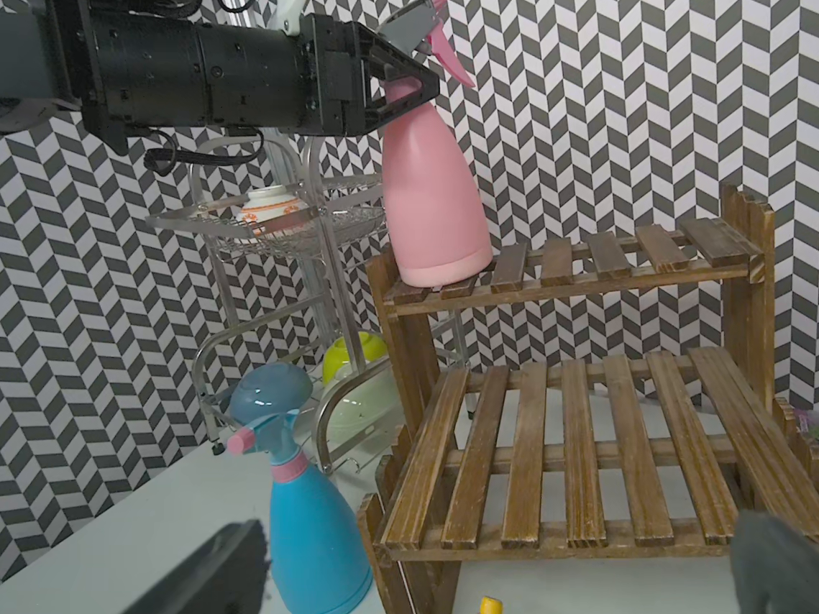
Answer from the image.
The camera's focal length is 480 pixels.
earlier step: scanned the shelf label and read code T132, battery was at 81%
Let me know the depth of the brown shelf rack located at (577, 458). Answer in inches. 13.9 in
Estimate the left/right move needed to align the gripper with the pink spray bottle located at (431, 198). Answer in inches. 1.1 in to the left
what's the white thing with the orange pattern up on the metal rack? a bowl
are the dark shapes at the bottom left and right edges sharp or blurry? blurry
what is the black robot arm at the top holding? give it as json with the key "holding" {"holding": "pink spray bottle"}
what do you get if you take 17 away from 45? 45 minus 17 is 28.
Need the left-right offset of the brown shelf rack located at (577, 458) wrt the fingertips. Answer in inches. 3.1 in to the right
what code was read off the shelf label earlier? T132
